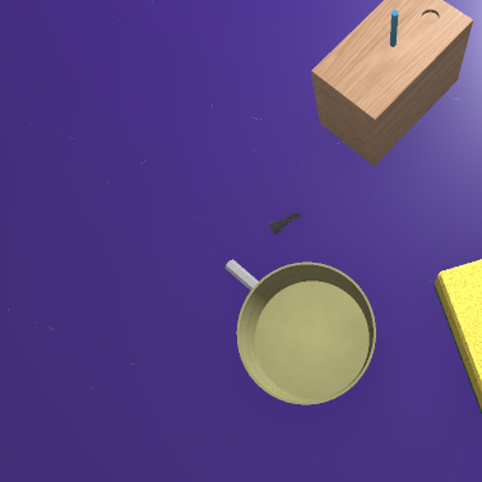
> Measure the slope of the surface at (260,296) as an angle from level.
around 86 degrees
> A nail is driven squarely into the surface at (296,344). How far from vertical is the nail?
around 0 degrees
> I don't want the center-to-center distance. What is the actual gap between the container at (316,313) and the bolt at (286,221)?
around 1.5 in
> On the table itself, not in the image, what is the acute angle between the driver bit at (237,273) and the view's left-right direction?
around 42 degrees
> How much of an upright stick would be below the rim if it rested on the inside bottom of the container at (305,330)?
around 1.6 in
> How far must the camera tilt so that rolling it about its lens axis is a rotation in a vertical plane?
around 70 degrees
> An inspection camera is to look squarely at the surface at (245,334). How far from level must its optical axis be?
around 4 degrees
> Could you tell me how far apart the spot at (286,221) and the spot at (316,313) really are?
around 2.9 in
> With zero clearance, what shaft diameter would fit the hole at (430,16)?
around 0.5 in
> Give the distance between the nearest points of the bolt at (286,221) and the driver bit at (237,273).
around 1.4 in
